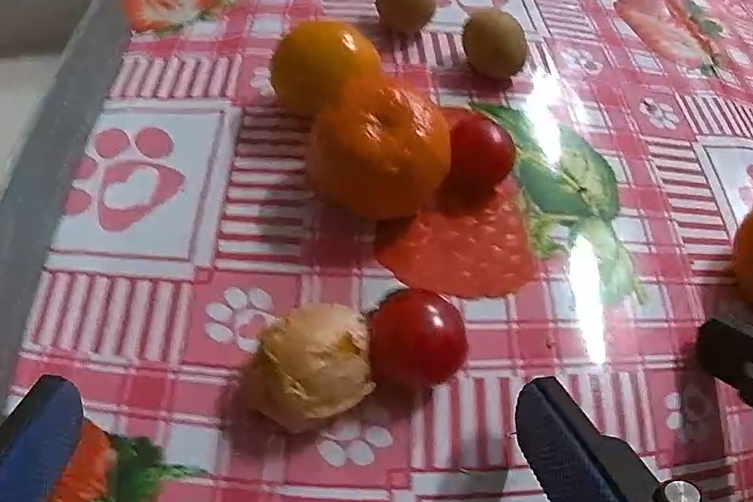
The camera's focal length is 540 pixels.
What's the range from the camera to the papery husked fruit at pixel (309, 368) in cm? Round it. Number only.
=> 11
What's the grasp width for the cherry tomato at pixel (418, 335) in cm? Round it. Number only.
=> 2
what's the real distance the papery husked fruit at pixel (309, 368) to the tablecloth at pixel (554, 68)
[cm] Round it. Number only.
=> 16
What distance is the cherry tomato at pixel (418, 335) from the camera at in cm? Round it. Number only.
=> 12
